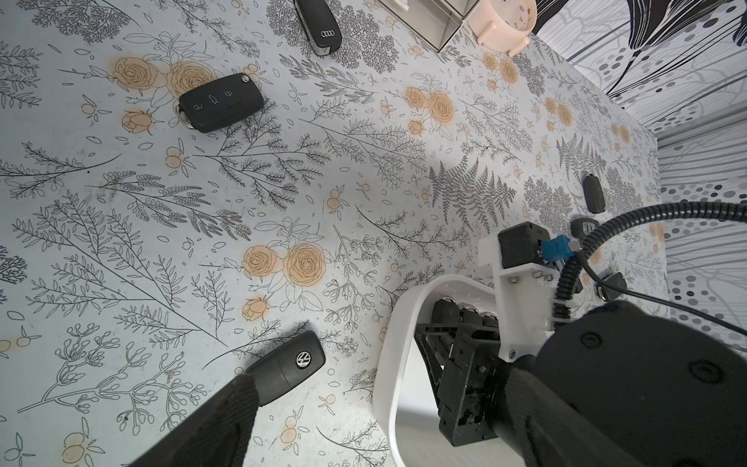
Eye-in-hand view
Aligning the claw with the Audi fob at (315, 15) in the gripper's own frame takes 65 millimeters to the left and 156 millimeters up.
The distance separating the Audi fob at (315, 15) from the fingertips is 327 millimeters.
